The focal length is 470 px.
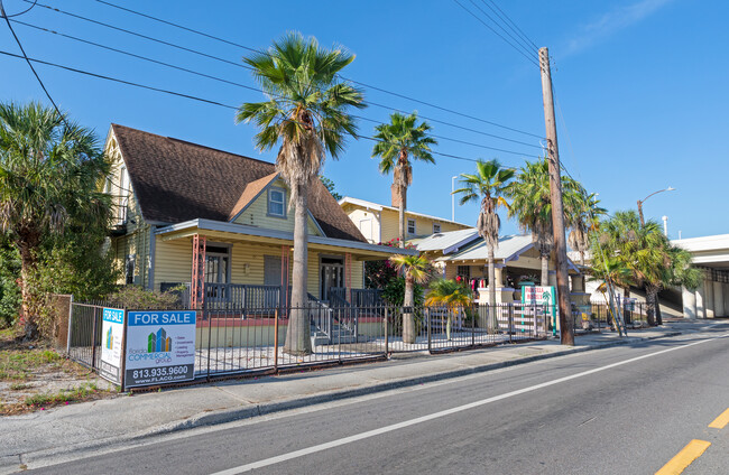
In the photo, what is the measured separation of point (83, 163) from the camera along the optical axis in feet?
48.1

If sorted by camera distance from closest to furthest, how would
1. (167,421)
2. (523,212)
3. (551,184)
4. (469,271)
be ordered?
(167,421) < (551,184) < (523,212) < (469,271)

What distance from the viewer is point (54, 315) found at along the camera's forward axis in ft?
42.3

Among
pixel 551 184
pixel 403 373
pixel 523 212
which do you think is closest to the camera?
pixel 403 373

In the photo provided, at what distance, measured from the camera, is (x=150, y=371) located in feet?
27.0

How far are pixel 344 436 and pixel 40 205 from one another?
12.0m

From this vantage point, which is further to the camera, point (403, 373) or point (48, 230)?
point (48, 230)

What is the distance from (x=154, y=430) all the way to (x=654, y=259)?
29.1 meters

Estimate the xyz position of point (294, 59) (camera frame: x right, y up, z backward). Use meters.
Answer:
(-1.99, 5.05, -13.34)

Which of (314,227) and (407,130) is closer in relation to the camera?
(314,227)

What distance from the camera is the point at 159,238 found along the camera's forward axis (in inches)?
639

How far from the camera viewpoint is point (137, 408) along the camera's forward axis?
7148 mm

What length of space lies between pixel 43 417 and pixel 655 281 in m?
30.5

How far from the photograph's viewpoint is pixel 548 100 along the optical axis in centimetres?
1755

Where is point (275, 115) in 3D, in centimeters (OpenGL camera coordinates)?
(-263, 359, -1384)

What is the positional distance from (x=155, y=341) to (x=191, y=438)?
2.82 metres

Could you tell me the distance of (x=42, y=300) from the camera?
13.4m

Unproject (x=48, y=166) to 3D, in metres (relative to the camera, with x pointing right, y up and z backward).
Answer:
(-9.11, 2.05, -13.55)

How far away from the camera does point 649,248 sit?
92.6 feet

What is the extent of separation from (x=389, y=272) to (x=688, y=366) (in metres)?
15.8

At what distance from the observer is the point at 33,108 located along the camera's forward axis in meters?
13.9

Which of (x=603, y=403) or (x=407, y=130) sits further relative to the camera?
(x=407, y=130)

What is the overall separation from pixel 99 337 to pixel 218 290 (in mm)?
5818
